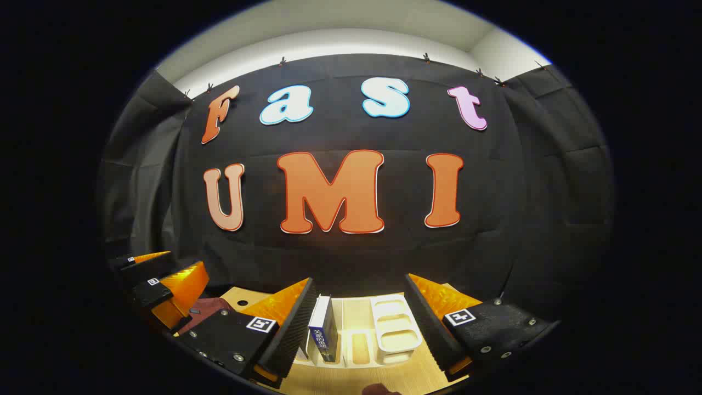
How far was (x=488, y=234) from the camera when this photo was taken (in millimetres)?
607

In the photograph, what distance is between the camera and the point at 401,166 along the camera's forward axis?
1.828 ft

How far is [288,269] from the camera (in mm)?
629

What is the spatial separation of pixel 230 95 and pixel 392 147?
2.776 ft

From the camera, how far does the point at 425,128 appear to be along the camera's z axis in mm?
573

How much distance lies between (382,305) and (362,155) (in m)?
0.518

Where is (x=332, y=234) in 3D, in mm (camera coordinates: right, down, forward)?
(-68, 122, 583)

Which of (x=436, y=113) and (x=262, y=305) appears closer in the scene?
(x=262, y=305)

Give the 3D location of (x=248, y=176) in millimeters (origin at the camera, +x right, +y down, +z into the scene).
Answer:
(-378, -105, 560)

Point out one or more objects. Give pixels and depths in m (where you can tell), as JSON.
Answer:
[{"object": "dark red schoolbag", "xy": [203, 312]}, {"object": "bookshelf", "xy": [395, 329], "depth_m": 0.319}]

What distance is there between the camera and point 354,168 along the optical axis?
0.550 meters

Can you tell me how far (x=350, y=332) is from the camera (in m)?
0.439

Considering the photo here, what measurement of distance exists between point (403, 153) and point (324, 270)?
56.0 cm

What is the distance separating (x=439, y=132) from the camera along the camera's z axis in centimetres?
57.3

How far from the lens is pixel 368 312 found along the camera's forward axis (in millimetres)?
444

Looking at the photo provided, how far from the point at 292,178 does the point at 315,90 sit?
0.442m

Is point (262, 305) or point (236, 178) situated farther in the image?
point (236, 178)
